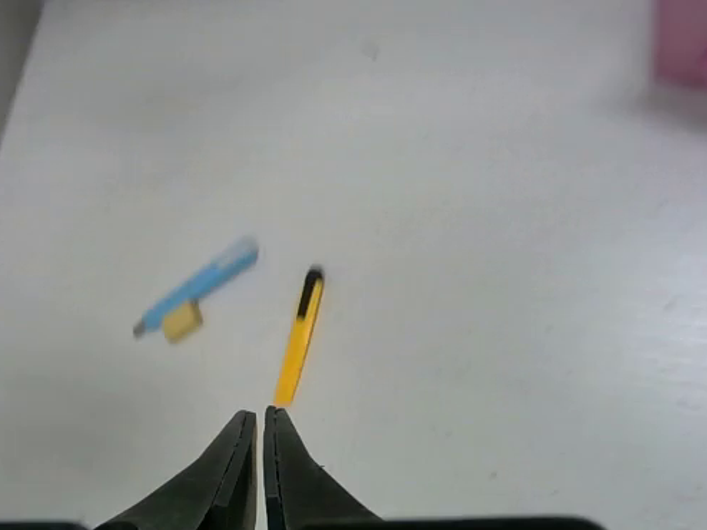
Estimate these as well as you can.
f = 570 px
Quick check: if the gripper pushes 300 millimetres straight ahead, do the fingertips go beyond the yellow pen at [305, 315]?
Yes
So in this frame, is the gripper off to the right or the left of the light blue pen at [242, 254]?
Right
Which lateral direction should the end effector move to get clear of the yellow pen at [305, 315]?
Left
